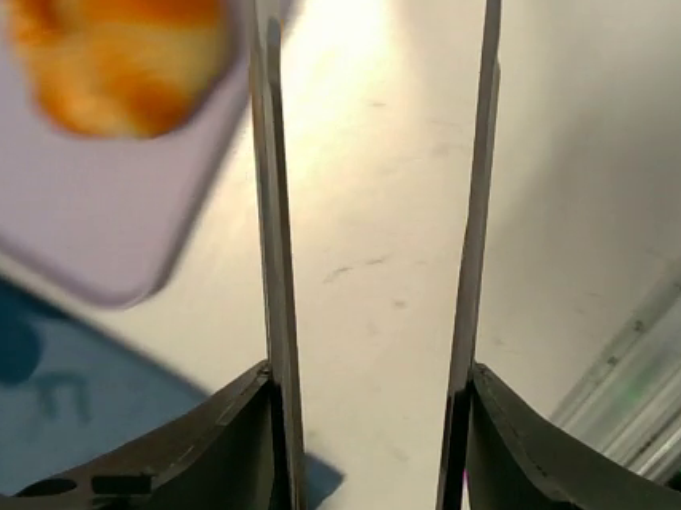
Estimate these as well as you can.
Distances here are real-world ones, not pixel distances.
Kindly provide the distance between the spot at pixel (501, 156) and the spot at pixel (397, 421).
159 millimeters
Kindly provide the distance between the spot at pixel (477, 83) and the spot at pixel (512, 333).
128 millimeters
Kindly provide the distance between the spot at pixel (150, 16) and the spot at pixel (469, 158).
150 millimeters
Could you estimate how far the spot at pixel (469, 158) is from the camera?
302 millimeters
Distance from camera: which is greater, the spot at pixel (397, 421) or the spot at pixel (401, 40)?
The spot at pixel (397, 421)
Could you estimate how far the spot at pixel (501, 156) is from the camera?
299 millimeters
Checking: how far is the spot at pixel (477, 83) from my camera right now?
292 millimeters
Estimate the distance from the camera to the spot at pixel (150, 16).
265 millimeters
